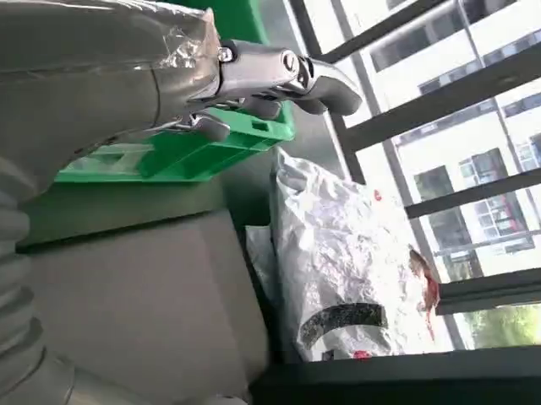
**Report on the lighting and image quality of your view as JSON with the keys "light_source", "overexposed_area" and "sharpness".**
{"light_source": "daylight through windows", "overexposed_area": "parts of the view outside the windows", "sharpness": "somewhat soft"}

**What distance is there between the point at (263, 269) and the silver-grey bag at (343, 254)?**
Approximately 8.3 centimeters

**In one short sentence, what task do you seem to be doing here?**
I seem to be handling packages, perhaps sorting or moving them, though nothing is in my grip yet.

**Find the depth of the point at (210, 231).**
Approximately 30.2 centimeters

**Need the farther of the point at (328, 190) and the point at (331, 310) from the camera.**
The point at (328, 190)

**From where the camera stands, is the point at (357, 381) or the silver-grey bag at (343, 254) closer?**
The point at (357, 381)

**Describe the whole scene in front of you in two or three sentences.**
A grey robotic arm and hand, partly covered in clear plastic wrap, reaches over a green plastic crate. A shiny silver-grey plastic package lies beside a plain grey-brown surface, near dark-framed windows. Pale buildings and a little greenery can be seen outside, and the view is tilted.

